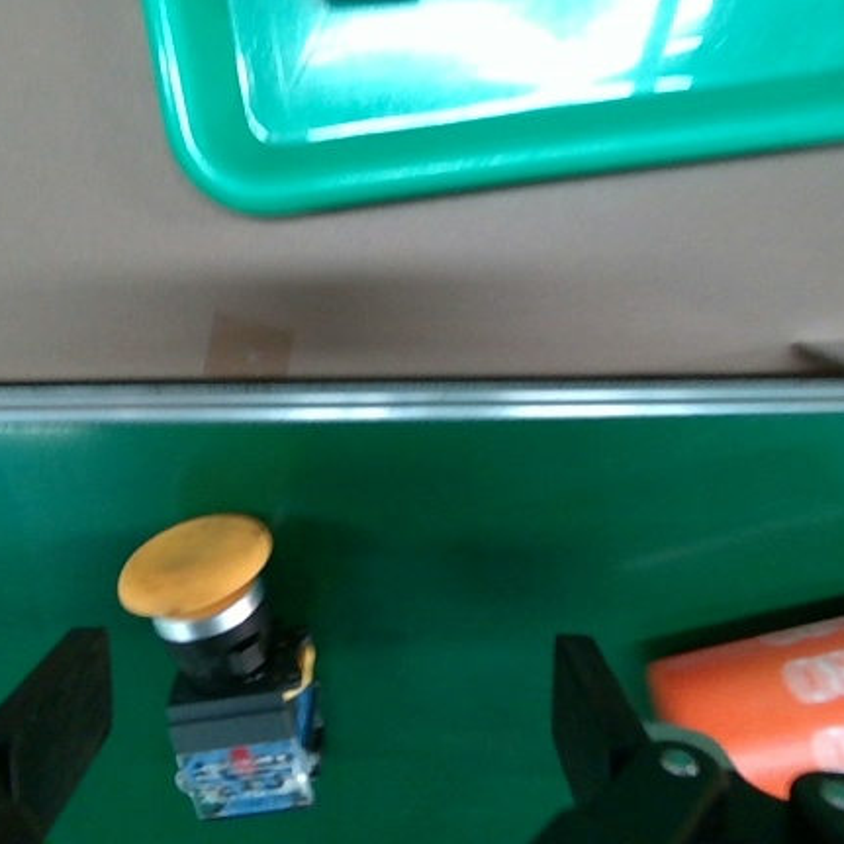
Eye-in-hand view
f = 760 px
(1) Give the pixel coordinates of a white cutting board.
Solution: This photo doesn't show any white cutting board.
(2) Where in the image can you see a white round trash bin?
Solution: This image doesn't seem to have a white round trash bin in it.
